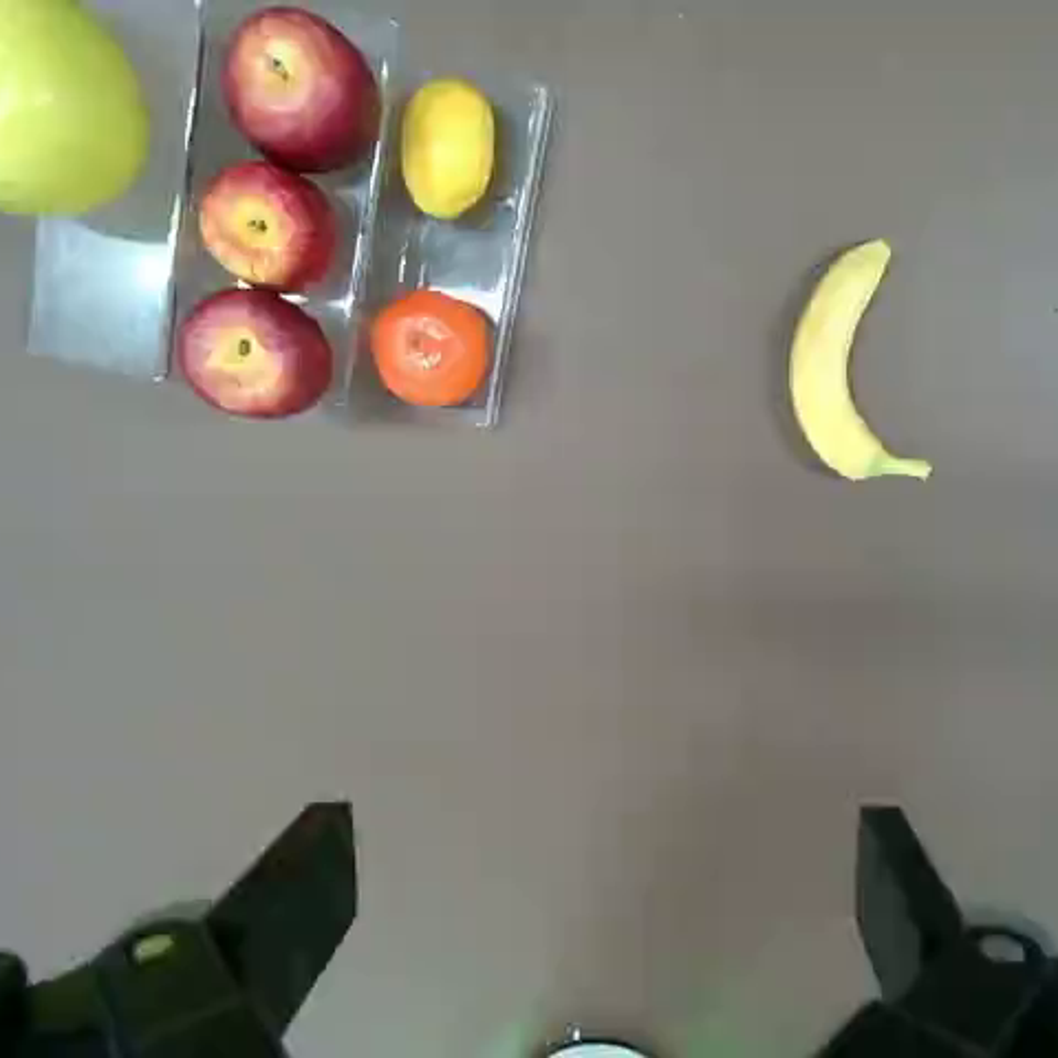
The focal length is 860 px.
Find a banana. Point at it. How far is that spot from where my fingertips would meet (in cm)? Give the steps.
Where the fingertips would meet: at (611, 818), depth ≈ 15.6 cm
Banana: at (843, 364), depth ≈ 60.8 cm
Forward = object depth - fingertip depth = 60.8 - 15.6 = 45.2 cm
Right of the fingertips ≈ 14.1 cm
Down from the fingertips ≈ -17.6 cm
Distance = sqrt(forward^2 + right^2 + down^2) = sqrt(45.2^2 + 14.1^2 + (-17.6)^2) = 50.5 cm
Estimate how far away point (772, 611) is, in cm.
66.1
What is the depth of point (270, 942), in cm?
11.0
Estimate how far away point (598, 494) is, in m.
0.641
